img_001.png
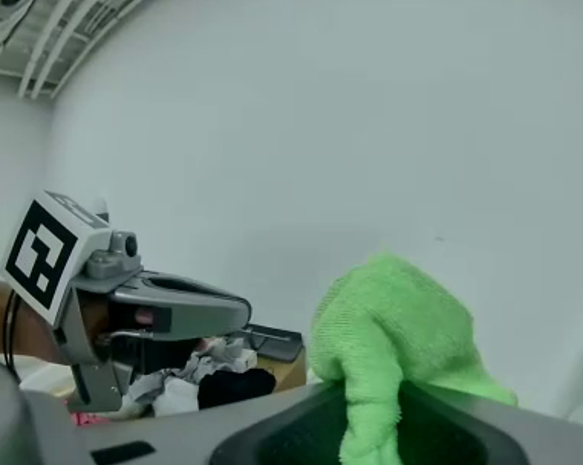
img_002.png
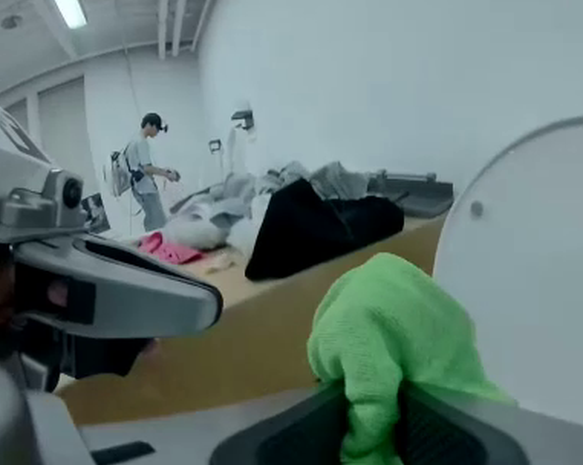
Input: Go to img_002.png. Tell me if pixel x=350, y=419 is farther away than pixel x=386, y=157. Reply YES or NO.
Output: NO
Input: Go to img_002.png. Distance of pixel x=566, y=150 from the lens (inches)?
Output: roughly 4.2 inches
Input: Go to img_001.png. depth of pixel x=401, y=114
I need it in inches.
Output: roughly 21.9 inches
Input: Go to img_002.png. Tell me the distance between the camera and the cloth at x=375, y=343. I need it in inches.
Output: roughly 3.5 inches
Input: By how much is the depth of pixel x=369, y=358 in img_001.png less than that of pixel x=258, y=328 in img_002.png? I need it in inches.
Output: 7.4 inches
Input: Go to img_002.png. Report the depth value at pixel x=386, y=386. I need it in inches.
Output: roughly 3.1 inches
